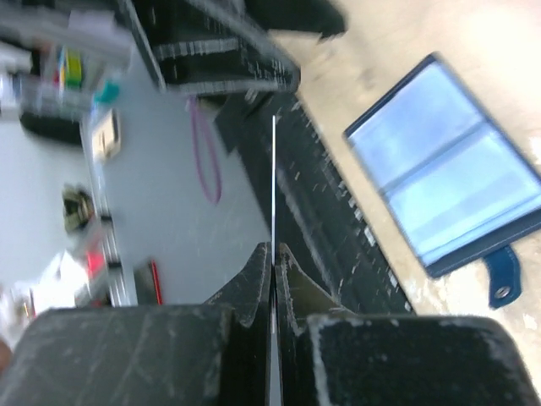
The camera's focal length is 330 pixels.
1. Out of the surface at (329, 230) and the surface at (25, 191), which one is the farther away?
the surface at (25, 191)
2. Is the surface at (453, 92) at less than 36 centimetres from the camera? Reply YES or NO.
YES
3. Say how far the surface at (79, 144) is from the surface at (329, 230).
around 289.3 centimetres
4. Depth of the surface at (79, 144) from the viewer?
around 265.6 centimetres
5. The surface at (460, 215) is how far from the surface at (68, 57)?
around 117.8 centimetres
